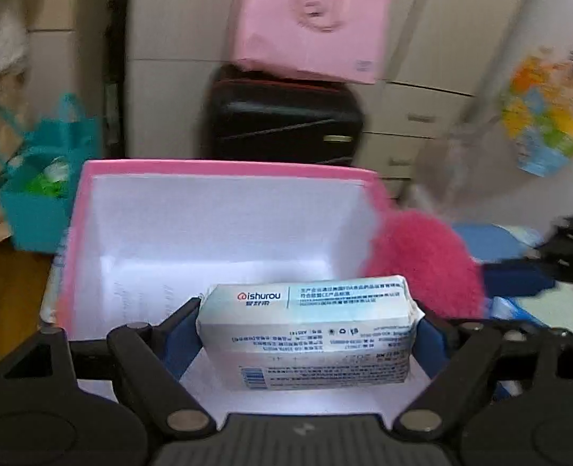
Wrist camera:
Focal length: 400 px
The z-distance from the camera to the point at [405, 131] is 120.6 cm.
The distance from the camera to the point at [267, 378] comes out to 14.1 cm.
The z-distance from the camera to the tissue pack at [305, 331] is 12.7 cm.
